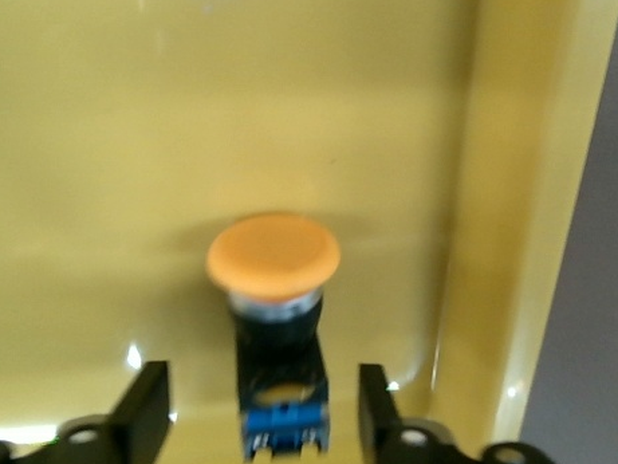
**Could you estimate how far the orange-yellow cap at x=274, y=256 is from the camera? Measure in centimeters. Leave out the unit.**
15.6

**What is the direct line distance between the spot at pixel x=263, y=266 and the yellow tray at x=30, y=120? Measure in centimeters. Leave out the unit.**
7.9

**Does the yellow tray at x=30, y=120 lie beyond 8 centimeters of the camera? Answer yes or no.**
Yes.

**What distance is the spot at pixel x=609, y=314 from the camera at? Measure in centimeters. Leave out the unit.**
21.8

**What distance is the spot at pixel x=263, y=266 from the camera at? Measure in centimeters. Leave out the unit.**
15.3

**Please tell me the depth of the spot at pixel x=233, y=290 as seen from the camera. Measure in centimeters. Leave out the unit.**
15.1

